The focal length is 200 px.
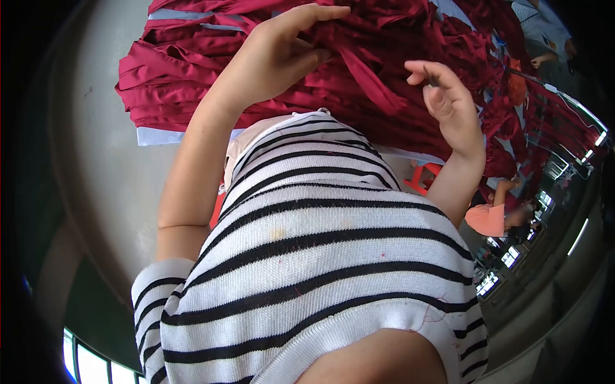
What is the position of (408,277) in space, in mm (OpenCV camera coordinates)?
(65, 57, 120)

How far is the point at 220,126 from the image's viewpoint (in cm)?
15.3

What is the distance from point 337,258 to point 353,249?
1.2cm

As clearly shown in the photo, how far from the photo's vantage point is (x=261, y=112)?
35.6 centimetres

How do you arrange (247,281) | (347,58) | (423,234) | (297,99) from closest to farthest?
1. (247,281)
2. (423,234)
3. (347,58)
4. (297,99)

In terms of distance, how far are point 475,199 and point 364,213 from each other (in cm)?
185.0

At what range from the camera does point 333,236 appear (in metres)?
0.113

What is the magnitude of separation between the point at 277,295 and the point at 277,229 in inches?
1.49

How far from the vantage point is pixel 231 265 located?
10.2 centimetres

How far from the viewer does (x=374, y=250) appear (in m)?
0.117

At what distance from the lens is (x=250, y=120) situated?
0.362 m

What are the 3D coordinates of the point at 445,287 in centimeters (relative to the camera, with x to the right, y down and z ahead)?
(10.4, 7.2, 12.0)

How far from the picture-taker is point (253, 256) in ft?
0.339

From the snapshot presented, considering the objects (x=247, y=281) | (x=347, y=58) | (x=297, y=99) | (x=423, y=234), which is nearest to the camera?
(x=247, y=281)

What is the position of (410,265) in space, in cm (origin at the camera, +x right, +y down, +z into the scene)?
(6.6, 4.8, 12.1)

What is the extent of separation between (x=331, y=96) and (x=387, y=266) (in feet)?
1.095

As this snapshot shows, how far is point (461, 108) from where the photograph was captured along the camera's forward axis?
14.7cm

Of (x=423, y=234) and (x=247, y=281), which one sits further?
(x=423, y=234)

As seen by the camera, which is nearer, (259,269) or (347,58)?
(259,269)

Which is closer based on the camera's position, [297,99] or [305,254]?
[305,254]

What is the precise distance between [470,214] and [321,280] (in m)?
1.616

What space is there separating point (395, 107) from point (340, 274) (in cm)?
18.1

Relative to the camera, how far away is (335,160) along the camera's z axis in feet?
0.697
